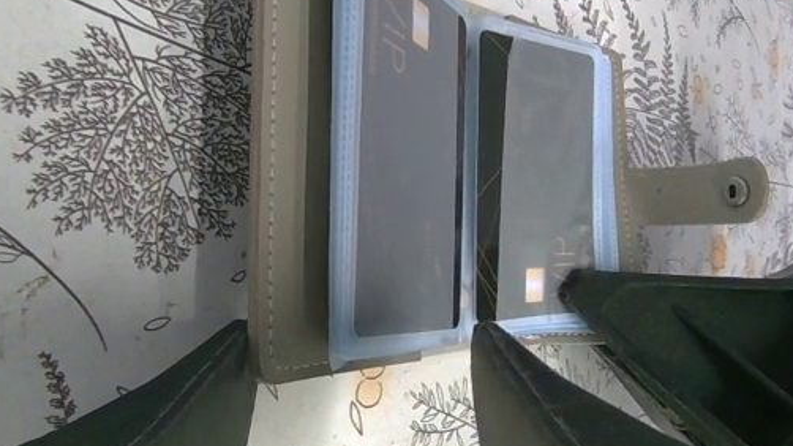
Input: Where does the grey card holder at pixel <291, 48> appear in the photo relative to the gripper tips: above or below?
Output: Above.
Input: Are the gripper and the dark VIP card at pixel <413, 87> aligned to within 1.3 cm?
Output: No.
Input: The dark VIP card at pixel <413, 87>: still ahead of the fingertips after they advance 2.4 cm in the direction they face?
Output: Yes.
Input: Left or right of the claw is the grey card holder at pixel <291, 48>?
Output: left
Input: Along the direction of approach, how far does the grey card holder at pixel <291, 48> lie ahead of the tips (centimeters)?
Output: 4.3
